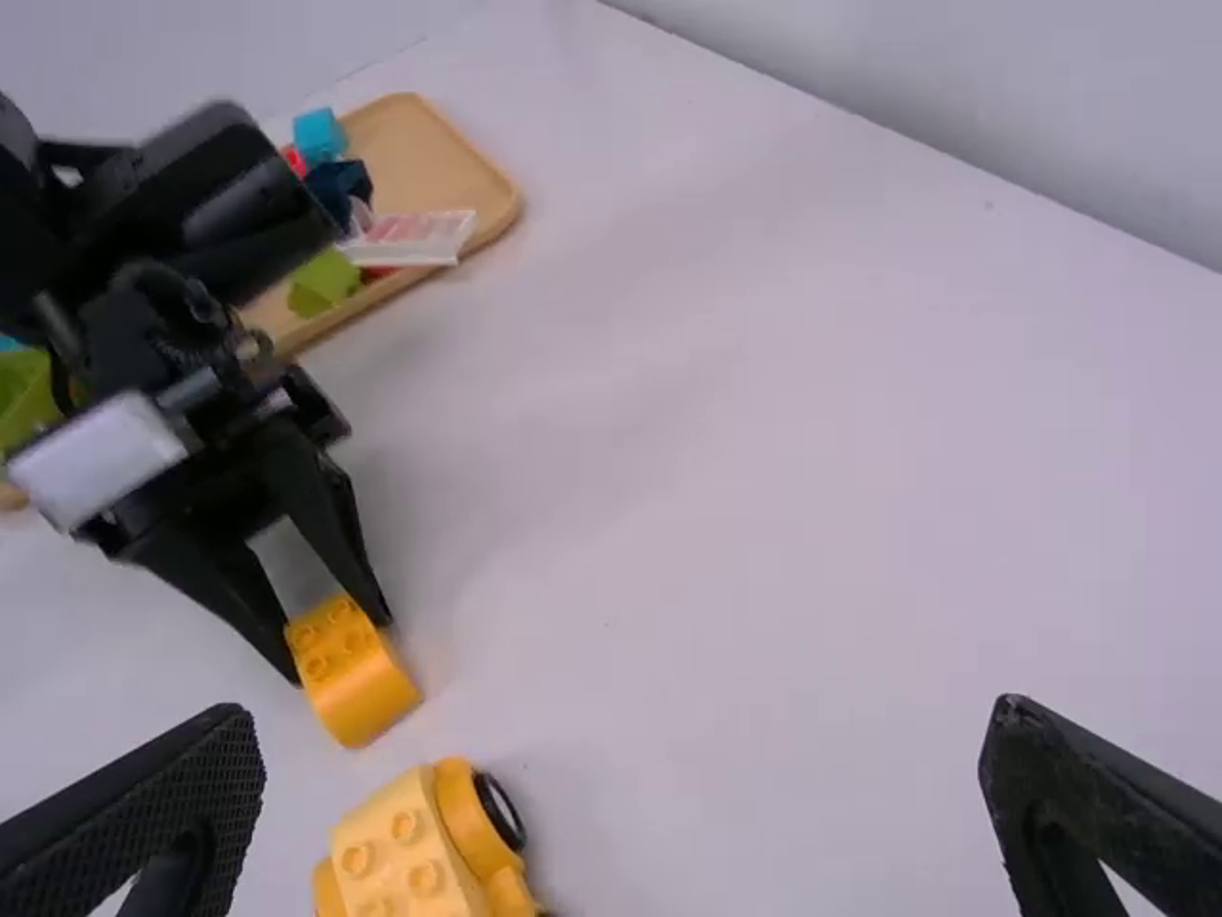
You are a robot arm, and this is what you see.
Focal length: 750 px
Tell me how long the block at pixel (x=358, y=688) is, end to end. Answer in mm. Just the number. 54
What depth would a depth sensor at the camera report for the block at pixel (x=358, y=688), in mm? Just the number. 273
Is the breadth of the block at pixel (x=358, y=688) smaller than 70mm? yes
